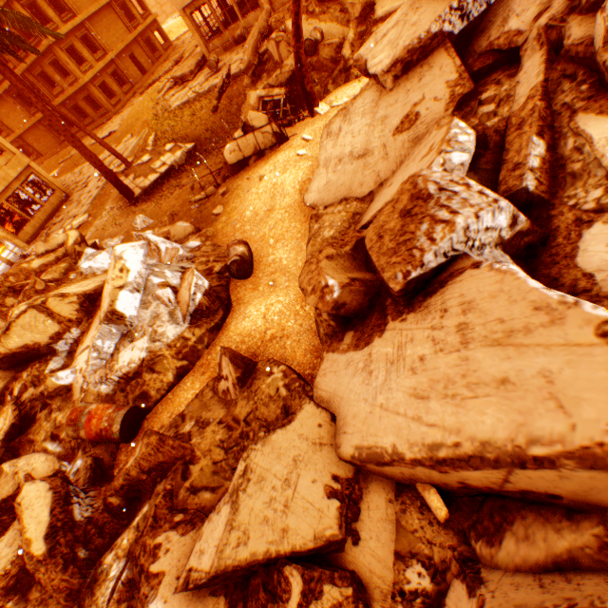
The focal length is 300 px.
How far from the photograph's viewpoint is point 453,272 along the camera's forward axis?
291 centimetres

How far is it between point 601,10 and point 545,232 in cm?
239

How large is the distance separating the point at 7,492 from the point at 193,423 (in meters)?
2.87

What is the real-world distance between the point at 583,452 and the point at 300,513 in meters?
2.18

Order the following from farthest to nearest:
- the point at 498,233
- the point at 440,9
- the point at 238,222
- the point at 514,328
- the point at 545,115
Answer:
1. the point at 238,222
2. the point at 440,9
3. the point at 545,115
4. the point at 498,233
5. the point at 514,328

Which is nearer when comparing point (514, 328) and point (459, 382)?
point (514, 328)

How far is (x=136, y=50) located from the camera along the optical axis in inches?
1307

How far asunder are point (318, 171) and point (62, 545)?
23.4 feet

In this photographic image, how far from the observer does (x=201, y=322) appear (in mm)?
5598

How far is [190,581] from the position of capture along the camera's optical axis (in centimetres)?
256

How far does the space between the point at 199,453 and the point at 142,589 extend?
1327mm

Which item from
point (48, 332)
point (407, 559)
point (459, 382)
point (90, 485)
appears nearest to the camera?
point (459, 382)

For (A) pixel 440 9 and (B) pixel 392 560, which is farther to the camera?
(A) pixel 440 9

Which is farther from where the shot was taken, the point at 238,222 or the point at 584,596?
the point at 238,222

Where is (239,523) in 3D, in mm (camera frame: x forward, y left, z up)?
(2654, 560, -1920)

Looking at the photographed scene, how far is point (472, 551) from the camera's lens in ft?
7.49

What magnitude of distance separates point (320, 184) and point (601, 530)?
6275mm

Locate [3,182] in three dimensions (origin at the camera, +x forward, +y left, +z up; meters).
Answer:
(18.30, 18.10, 7.29)

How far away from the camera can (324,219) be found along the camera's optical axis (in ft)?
18.8

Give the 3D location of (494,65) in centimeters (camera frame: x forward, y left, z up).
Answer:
(496, -311, 390)

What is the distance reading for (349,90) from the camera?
32.0 ft

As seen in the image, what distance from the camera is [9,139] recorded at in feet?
117

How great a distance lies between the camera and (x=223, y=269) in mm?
6840
